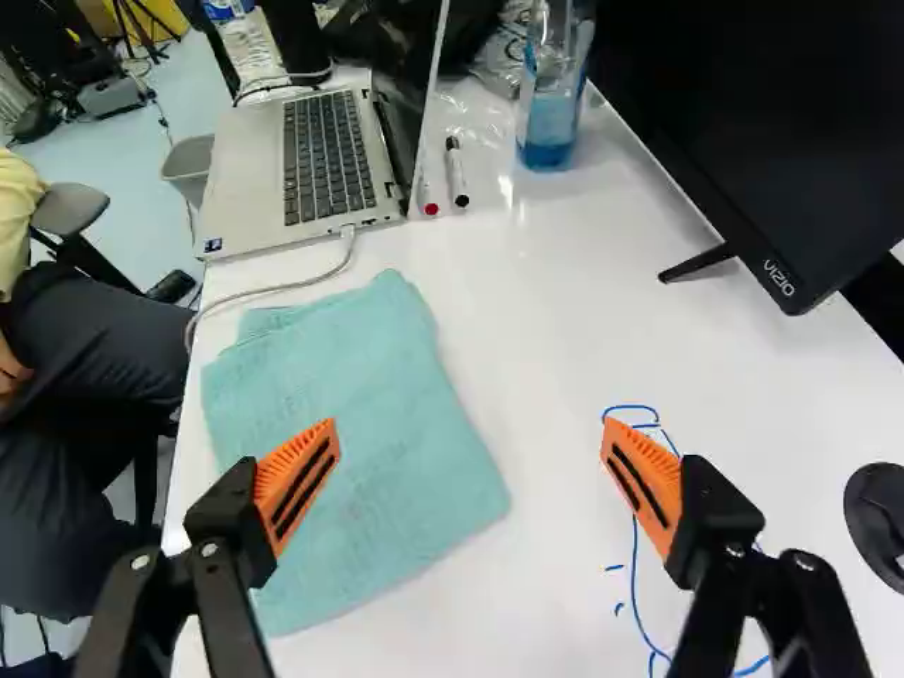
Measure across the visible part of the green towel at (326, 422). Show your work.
Real size ≈ 24.2 cm
Endpoints: (278, 310), (396, 584)
Size in the image = √((396 - 278)² + (584 - 310)²) = 298 px
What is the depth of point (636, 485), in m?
0.147
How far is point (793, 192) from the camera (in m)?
0.230
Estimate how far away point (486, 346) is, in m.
0.299
